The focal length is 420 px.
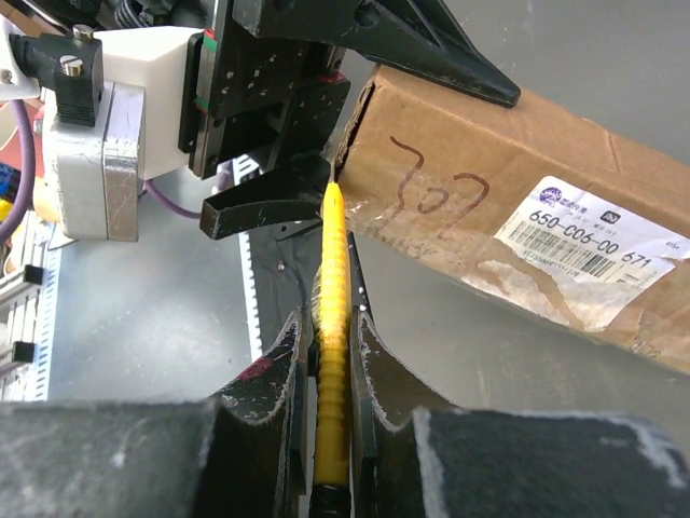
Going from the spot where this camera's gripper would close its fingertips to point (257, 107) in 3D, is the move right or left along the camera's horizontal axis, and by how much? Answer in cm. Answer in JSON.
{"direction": "left", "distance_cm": 3.3}

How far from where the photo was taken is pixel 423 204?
0.623 ft

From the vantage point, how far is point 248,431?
0.134ft

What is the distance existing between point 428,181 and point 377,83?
46 mm

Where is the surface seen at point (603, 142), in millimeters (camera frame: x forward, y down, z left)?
(187, -54, -116)

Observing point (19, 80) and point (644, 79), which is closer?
point (19, 80)

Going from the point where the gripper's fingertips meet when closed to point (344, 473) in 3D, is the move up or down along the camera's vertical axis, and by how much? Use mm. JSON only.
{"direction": "down", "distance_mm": 27}

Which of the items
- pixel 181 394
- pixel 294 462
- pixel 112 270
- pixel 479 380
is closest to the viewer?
pixel 294 462

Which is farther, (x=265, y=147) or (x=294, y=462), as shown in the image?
(x=265, y=147)

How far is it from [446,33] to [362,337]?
14.9 centimetres

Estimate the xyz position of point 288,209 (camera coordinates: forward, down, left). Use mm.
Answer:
(209, -26, 28)

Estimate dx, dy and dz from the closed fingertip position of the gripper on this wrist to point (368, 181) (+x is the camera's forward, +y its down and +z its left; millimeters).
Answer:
(38, -56, -14)

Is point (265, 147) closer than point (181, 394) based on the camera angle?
Yes

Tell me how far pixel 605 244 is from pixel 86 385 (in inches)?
22.50

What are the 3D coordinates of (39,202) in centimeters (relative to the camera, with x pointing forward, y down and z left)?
(60.2, -8.7, 44.1)

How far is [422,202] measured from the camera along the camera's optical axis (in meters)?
0.189

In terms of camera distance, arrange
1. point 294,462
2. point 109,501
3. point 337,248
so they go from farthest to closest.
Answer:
1. point 337,248
2. point 294,462
3. point 109,501

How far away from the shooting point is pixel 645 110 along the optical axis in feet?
1.020

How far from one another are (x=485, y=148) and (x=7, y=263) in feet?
2.624

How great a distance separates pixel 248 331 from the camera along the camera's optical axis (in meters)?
0.423

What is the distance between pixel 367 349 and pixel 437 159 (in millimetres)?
98

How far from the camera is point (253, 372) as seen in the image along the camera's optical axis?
91 millimetres

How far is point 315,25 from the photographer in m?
0.140

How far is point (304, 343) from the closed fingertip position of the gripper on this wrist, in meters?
0.039

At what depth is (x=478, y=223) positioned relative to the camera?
0.191 metres

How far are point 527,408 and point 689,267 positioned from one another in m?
0.152

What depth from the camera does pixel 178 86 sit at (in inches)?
6.02
